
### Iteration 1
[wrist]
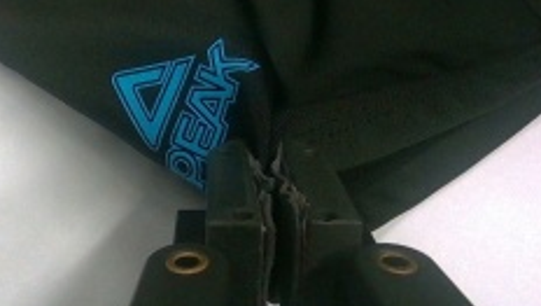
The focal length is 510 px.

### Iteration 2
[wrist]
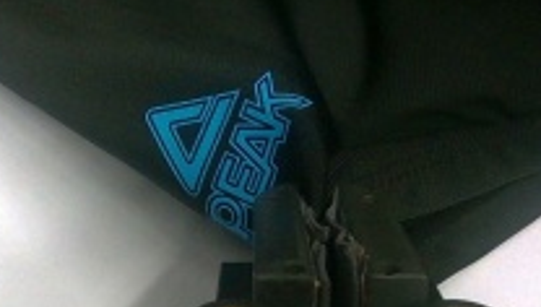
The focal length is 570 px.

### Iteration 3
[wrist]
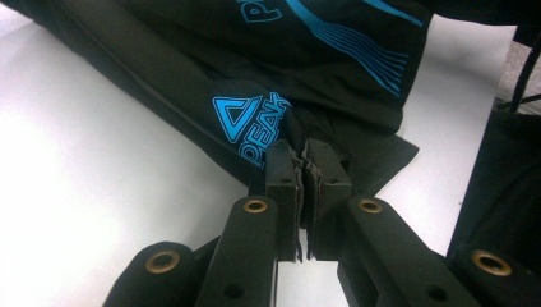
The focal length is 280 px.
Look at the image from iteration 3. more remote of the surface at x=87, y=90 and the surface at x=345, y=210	the surface at x=87, y=90
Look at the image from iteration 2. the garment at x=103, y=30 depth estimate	160 millimetres

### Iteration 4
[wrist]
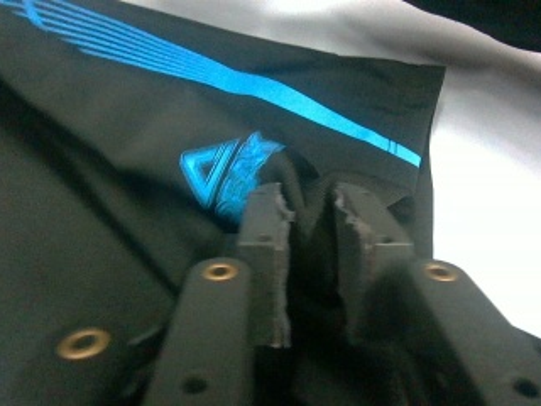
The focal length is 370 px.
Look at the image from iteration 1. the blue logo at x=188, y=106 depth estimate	122 millimetres
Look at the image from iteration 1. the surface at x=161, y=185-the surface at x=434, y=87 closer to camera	the surface at x=161, y=185
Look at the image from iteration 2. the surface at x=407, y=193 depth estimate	141 millimetres
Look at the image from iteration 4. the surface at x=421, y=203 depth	159 millimetres
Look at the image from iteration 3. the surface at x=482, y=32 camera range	305 millimetres
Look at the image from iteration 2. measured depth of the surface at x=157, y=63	146 millimetres
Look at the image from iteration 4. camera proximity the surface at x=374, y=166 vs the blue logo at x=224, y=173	the blue logo at x=224, y=173
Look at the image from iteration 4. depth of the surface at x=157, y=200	137 millimetres
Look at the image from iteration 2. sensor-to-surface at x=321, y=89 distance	157 millimetres
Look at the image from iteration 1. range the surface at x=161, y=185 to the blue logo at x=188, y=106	32 millimetres
